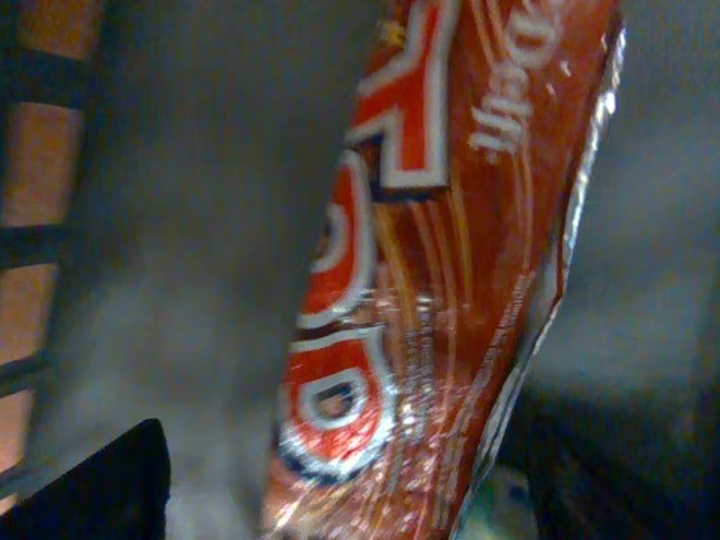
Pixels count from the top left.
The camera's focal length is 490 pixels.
The depth of the spot at (717, 432) is 0.10 m.
The camera sees the spot at (716, 408) at a depth of 0.10 m.
The camera sees the spot at (582, 480) at a depth of 0.07 m.
The spot at (272, 353) lies at a distance from the spot at (716, 408) of about 0.10 m.
The spot at (705, 251) has a depth from the camera of 0.09 m.
